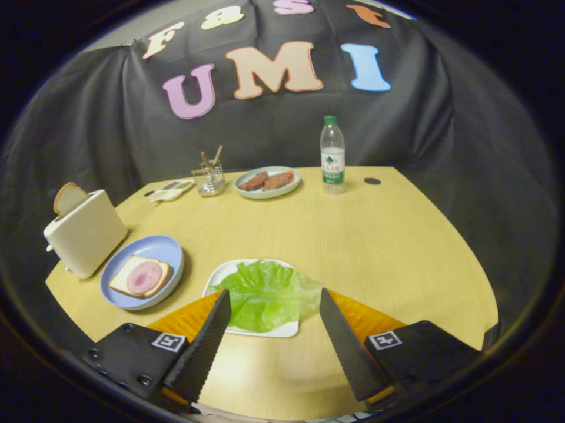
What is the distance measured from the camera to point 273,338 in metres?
0.196

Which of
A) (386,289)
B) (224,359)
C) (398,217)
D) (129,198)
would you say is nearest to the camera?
(224,359)

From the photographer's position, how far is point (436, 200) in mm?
699

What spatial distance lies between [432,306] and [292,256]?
0.263 metres

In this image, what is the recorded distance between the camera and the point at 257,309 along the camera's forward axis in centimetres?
22.4

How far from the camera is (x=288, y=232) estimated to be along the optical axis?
1.290 feet

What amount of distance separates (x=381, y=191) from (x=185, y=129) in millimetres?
901

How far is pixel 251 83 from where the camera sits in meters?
0.625

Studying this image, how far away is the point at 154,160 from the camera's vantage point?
2.815 feet

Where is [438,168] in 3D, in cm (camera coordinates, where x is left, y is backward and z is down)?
(-68.2, -62.2, -22.8)

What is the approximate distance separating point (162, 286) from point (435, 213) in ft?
2.070

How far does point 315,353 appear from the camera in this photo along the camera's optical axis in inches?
6.70

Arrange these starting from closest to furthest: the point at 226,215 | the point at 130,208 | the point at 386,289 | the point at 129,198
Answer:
1. the point at 386,289
2. the point at 226,215
3. the point at 130,208
4. the point at 129,198

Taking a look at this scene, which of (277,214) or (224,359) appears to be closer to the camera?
(224,359)

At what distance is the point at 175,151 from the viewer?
2.766 feet

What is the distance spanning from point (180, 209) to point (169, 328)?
54.0 cm

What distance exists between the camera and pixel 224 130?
0.777 meters

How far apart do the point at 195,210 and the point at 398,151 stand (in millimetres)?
790

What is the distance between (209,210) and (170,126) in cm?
66.5

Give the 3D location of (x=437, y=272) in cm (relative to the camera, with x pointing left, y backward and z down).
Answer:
(-27.3, -24.0, 11.8)

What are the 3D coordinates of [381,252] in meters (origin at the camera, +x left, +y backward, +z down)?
(-0.178, -0.308, 0.084)

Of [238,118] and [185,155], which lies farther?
[185,155]

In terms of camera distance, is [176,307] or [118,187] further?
[118,187]
